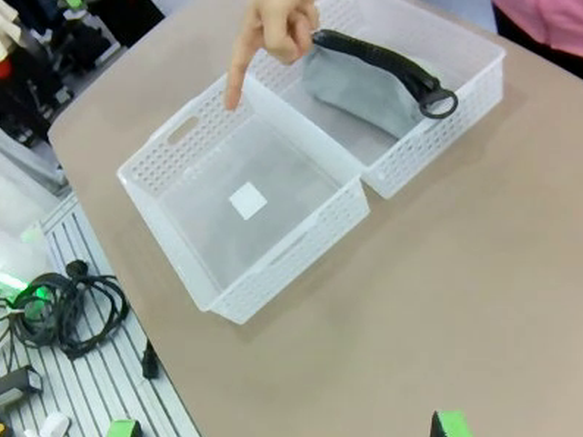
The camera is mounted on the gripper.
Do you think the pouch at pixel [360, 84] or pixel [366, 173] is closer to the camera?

Pixel [366, 173]

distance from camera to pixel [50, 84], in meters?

About 2.961 meters

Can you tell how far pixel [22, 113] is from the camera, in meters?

About 2.252 meters

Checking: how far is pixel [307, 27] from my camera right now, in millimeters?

About 550 millimeters

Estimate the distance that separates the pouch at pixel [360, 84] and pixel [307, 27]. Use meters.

About 0.106 meters

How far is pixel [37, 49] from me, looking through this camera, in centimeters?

About 304.5 centimeters

